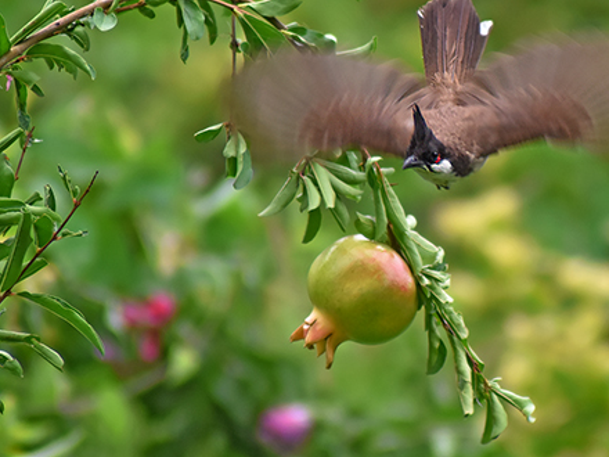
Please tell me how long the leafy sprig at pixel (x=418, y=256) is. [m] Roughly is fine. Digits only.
0.18
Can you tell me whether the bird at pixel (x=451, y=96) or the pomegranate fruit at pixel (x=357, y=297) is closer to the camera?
pomegranate fruit
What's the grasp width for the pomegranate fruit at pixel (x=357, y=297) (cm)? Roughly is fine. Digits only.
6
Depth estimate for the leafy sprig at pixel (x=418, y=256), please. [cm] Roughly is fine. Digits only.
92
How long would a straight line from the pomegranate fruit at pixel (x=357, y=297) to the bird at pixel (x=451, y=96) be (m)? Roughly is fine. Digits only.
0.25
